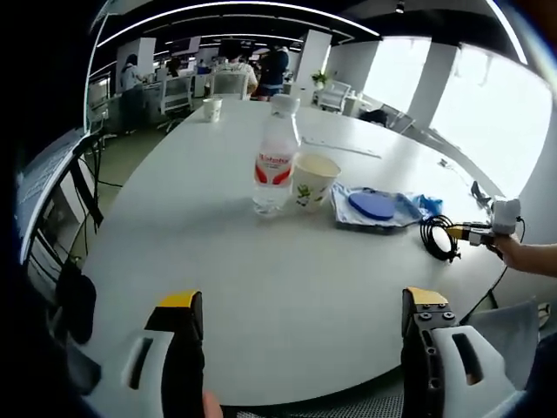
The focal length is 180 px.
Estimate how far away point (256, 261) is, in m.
0.225
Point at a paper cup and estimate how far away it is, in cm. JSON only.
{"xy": [314, 192], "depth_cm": 26.9}
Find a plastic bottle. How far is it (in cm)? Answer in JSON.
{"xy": [279, 147], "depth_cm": 20.5}
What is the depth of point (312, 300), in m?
0.202
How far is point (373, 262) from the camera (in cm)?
25.9
